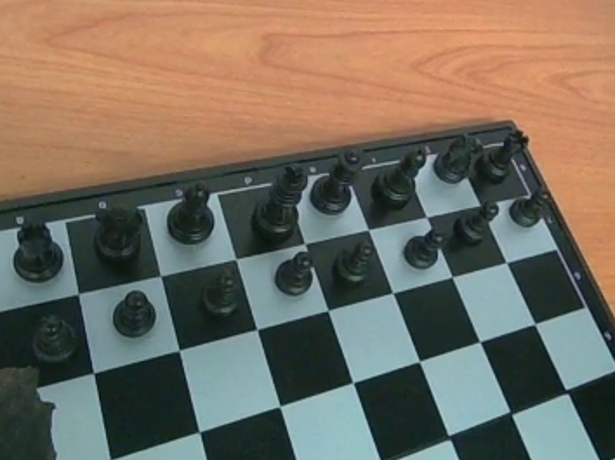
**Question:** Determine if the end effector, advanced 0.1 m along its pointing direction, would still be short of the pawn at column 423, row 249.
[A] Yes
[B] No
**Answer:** A

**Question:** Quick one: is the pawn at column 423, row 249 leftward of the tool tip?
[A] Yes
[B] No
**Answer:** B

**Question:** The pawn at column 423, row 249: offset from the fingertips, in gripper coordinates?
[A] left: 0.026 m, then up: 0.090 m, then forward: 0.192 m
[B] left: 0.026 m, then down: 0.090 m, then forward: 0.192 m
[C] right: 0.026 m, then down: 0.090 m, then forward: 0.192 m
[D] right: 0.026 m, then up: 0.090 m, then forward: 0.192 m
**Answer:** C

